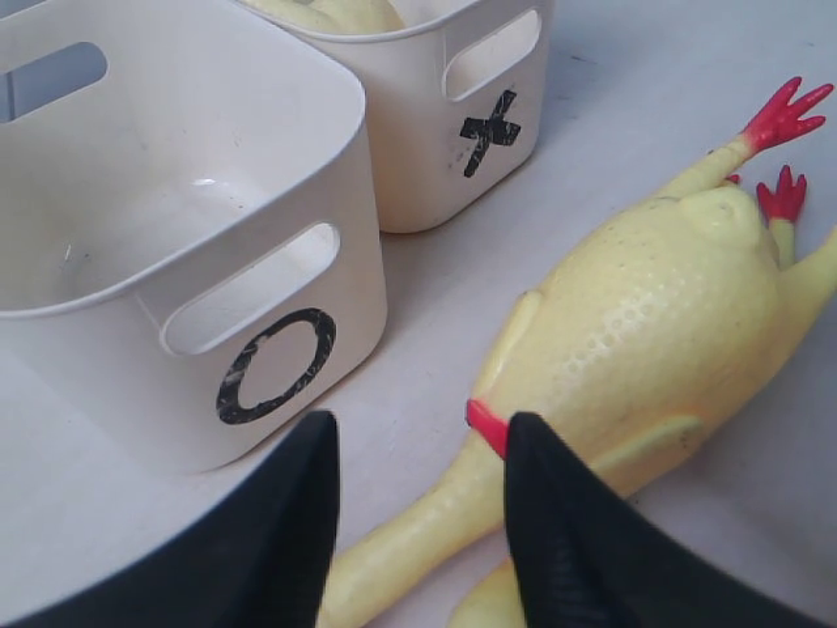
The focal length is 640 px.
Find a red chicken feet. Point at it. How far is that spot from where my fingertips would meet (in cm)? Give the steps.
Where the fingertips would meet: at (425, 456), depth ≈ 12.0 cm
Red chicken feet: at (777, 124), depth ≈ 29.8 cm
Forward = object depth - fingertip depth = 29.8 - 12.0 = 17.8 cm
Right of the fingertips ≈ 16.4 cm
Down from the fingertips ≈ -10.5 cm
Total distance = √(forward² + right² + down²) = √(17.8² + 16.4² + (-10.5)²) = 26.4 cm
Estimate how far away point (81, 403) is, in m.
0.259
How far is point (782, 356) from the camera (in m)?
0.245
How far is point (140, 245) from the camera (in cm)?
43.8
